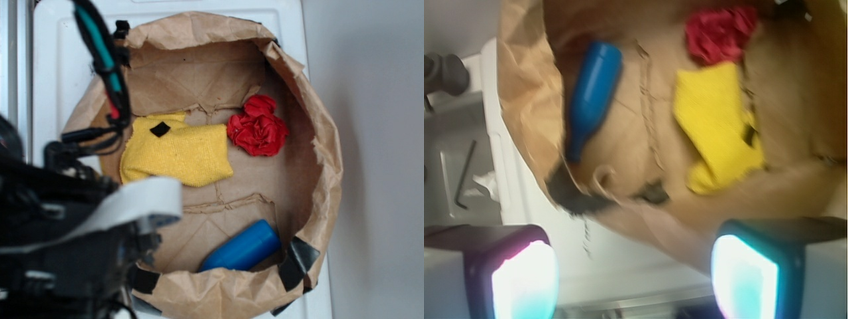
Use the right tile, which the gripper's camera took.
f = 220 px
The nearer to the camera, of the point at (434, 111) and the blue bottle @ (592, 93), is the blue bottle @ (592, 93).
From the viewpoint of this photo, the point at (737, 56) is 19 centimeters away.
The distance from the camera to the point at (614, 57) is 21 centimeters.
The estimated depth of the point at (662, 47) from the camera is 23 centimeters.
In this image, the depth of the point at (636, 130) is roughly 23 centimeters.
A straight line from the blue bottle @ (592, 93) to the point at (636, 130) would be 6 centimeters long.
